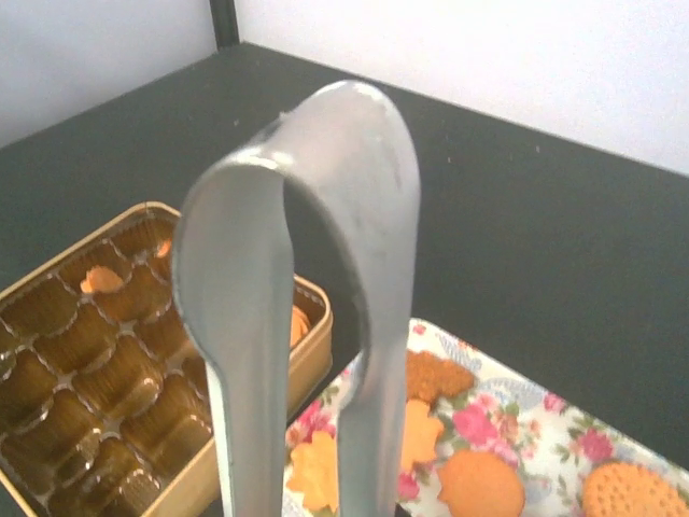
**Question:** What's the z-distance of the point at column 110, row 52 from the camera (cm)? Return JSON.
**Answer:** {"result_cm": 63.5}

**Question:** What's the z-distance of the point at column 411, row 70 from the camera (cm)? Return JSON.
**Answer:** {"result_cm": 61.5}

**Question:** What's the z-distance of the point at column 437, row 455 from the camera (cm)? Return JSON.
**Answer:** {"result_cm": 26.6}

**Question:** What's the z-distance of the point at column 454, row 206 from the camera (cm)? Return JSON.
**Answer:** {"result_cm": 43.6}

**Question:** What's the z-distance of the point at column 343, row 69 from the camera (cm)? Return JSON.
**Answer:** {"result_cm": 68.0}

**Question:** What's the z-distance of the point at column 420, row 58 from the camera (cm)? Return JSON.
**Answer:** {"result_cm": 59.8}

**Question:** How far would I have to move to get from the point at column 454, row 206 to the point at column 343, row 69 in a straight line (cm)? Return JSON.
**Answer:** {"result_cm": 34.9}

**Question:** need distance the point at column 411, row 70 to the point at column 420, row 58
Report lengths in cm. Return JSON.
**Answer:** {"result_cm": 2.1}

